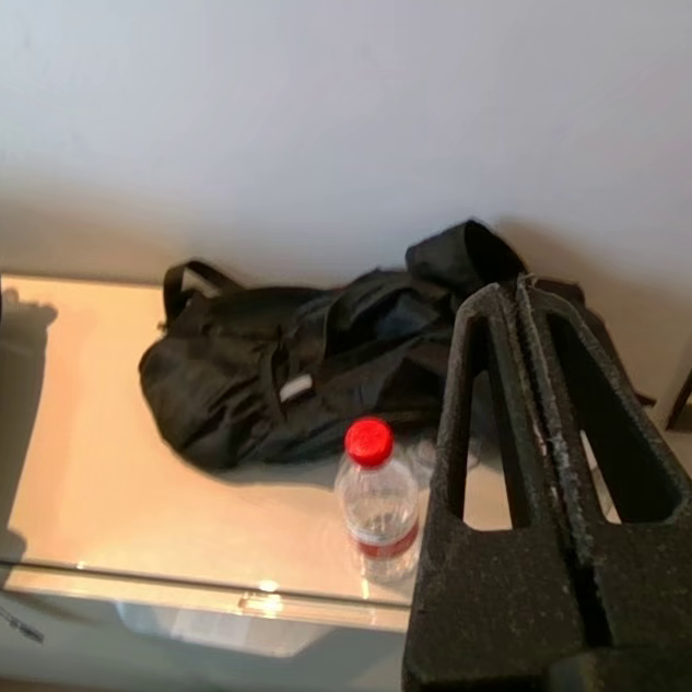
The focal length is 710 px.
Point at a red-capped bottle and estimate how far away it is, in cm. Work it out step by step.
Position in the image: (375, 484)
Edge pixels: (342, 510), (417, 487)
Size in the image = sqrt((417 - 342)^2 + (510 - 487)^2) = 78 px
Real size ≈ 6.0 cm
Distance from the camera = focal length * real size / size in the image = 710 * 6.0 / 78 = 54.6 cm
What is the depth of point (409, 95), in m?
0.632
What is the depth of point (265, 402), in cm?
66.7
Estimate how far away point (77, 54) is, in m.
0.640
